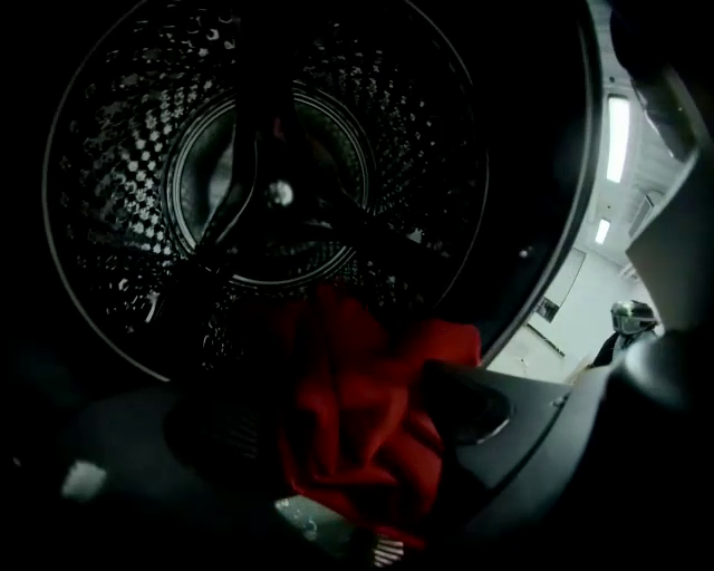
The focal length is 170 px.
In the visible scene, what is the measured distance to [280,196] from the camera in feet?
1.23

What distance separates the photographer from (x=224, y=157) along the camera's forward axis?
0.804 ft

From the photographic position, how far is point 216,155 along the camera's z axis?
0.23 metres

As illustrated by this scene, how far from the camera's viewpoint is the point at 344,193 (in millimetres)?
430

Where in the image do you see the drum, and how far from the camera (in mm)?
(269, 191), 351 mm

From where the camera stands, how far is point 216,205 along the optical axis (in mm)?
286

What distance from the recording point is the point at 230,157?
25.1 centimetres
